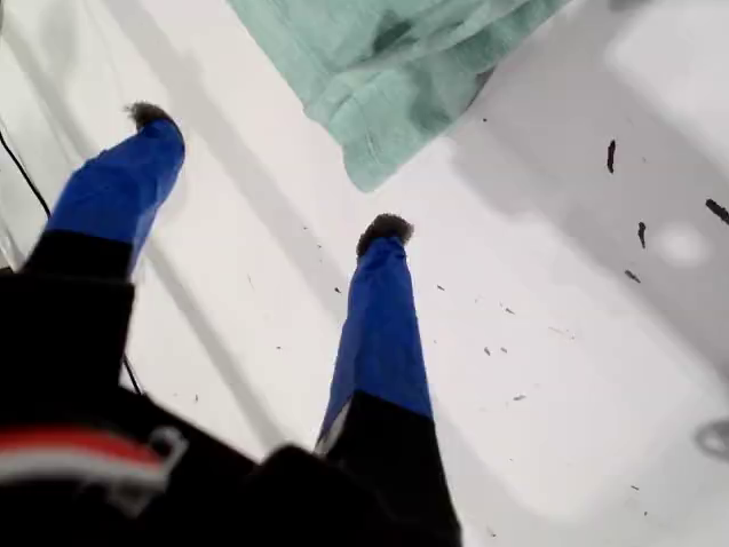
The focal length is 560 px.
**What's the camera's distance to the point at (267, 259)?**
roughly 0.354 m

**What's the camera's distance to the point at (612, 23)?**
roughly 0.190 m

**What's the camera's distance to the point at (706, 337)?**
roughly 0.214 m

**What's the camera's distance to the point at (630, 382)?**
roughly 0.240 m

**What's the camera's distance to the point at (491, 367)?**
roughly 0.280 m

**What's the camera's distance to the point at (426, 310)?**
roughly 0.290 m

